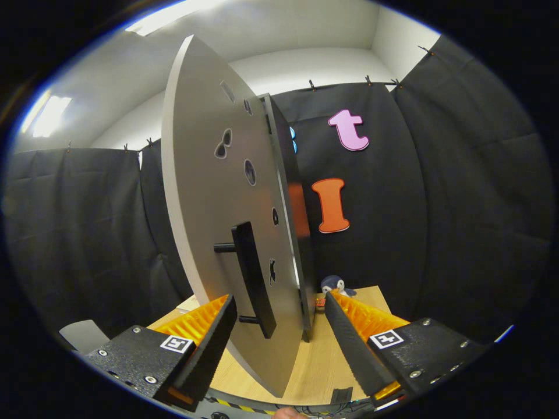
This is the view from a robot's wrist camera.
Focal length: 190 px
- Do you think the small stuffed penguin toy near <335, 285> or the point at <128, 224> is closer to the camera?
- The small stuffed penguin toy near <335, 285> sits closer.
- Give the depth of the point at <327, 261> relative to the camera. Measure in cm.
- The camera is 90.5 cm from the point at <327, 261>.
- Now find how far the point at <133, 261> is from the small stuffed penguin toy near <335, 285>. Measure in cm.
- I'd say 121.3 cm.
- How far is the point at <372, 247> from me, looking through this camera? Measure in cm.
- 84.6 cm.
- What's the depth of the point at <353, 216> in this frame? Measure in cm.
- Somewhere near 86.8 cm.
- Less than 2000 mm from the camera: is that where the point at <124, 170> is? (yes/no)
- Yes.
